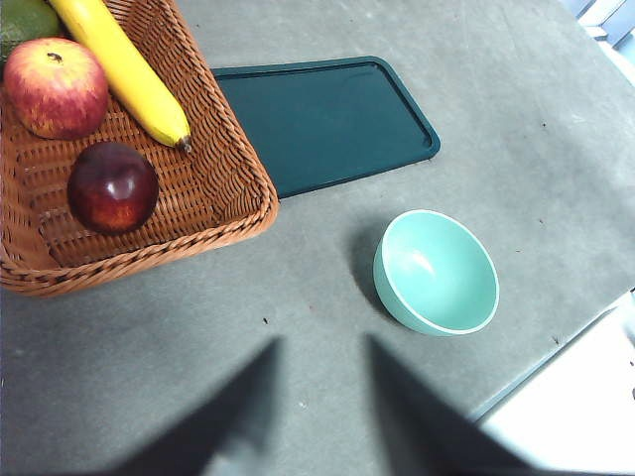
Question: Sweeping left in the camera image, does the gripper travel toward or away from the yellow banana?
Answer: Toward

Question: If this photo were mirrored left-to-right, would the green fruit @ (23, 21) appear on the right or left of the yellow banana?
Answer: Right

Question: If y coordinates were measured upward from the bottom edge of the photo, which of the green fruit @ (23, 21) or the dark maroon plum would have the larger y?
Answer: The green fruit

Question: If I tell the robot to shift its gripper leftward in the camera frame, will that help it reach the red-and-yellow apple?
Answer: Yes

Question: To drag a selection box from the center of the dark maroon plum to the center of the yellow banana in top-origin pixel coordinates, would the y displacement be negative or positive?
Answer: Negative

